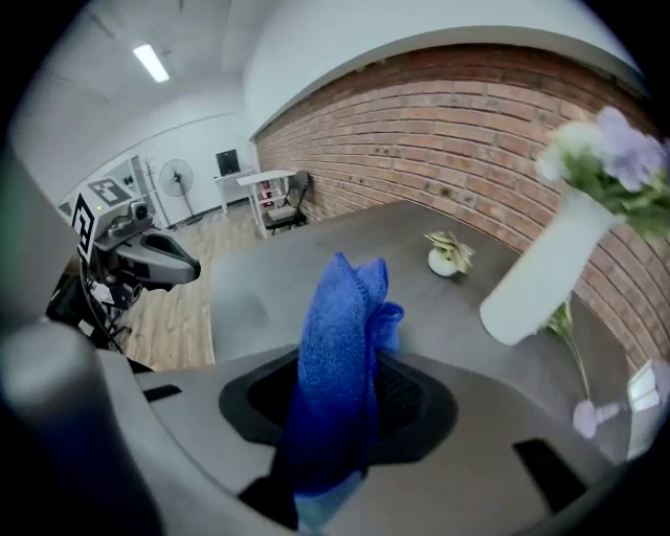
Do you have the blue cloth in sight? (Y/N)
Y.
